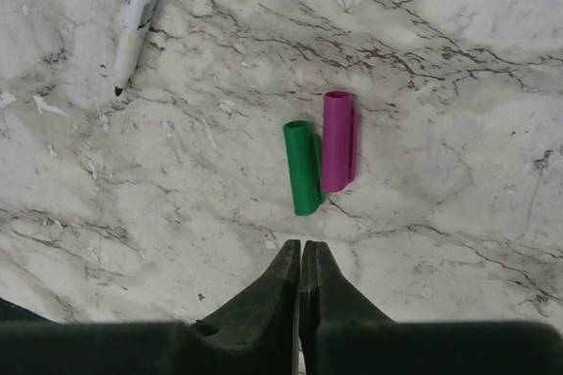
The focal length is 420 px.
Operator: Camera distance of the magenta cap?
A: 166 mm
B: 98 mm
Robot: A: 166 mm
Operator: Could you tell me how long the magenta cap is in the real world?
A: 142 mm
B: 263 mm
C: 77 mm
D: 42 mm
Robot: D: 42 mm
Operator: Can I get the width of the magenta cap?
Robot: 14 mm.
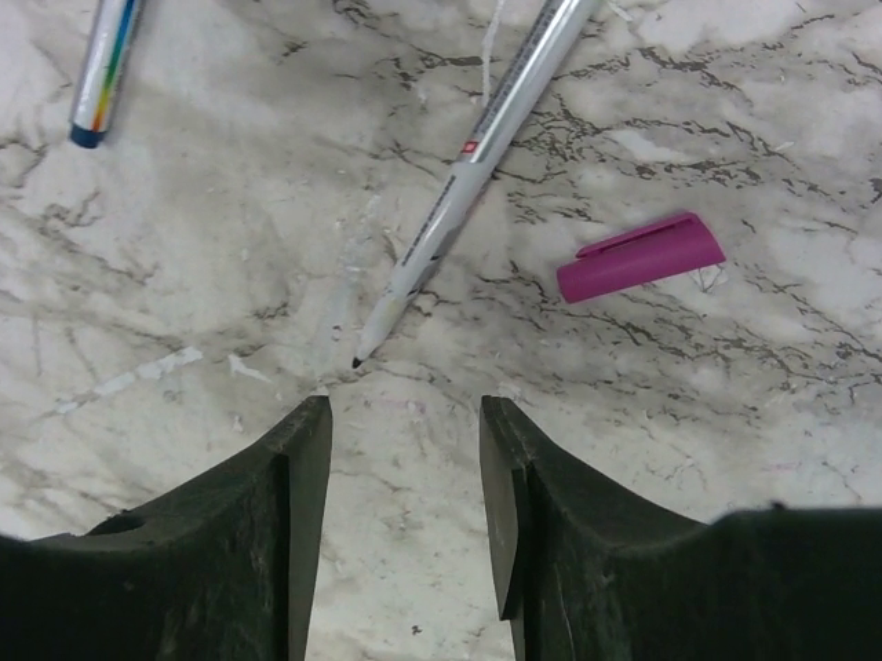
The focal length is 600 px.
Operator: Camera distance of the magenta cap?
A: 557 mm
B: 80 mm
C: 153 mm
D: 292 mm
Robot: C: 153 mm
